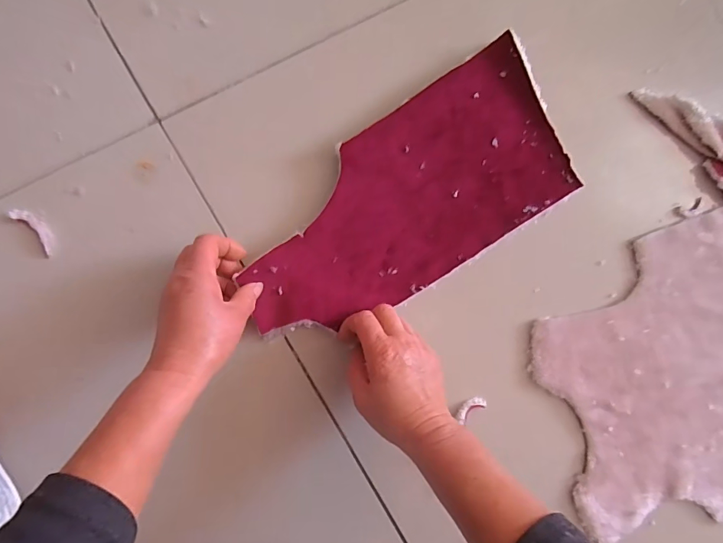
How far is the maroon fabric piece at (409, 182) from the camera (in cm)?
39.9
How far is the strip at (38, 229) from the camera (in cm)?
36.5
